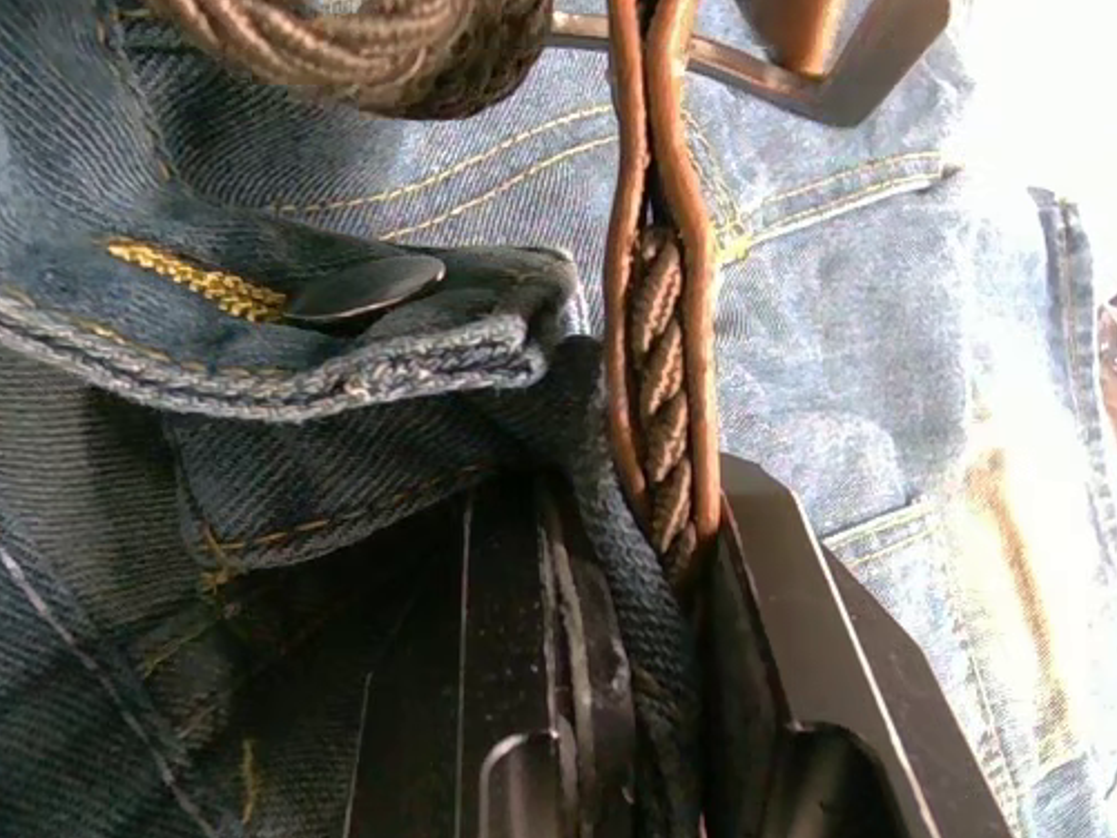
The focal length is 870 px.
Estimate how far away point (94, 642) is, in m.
0.085
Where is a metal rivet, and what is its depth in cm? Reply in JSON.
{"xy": [382, 284], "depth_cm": 8.3}
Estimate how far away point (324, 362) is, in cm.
7.0
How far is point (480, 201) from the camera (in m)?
0.147
